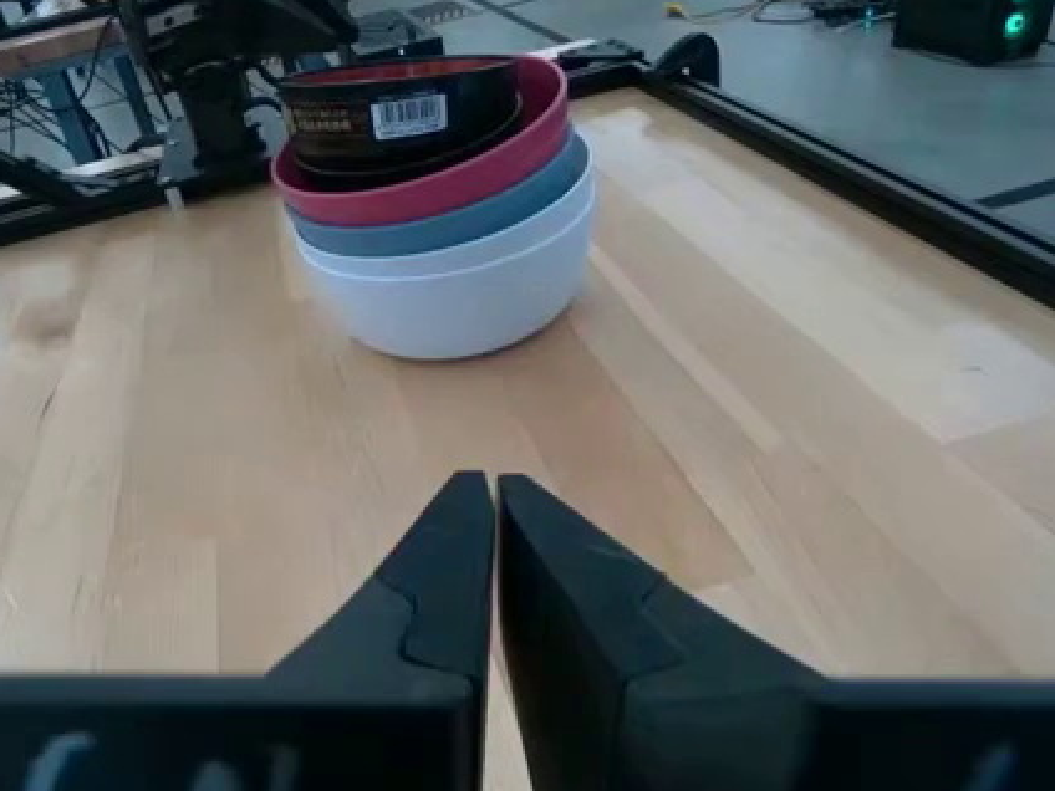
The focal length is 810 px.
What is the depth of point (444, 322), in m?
0.38
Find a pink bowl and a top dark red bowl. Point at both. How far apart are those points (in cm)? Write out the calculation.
Pink bowl: pixel (476, 177), depth ≈ 34.3 cm
Top dark red bowl: pixel (381, 115), depth ≈ 33.6 cm
Gap in the image plane ≈ 4.7 cm
Depth gap = 34.3 − 33.6 = 0.7 cm
Straight-line distance = √(gap in the image plane² + depth gap²) = √(4.7² + 0.7²) = 4.8 cm
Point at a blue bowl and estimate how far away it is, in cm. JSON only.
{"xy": [431, 235], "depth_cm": 35.4}
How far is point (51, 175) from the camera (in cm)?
68.5
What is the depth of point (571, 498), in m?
0.32
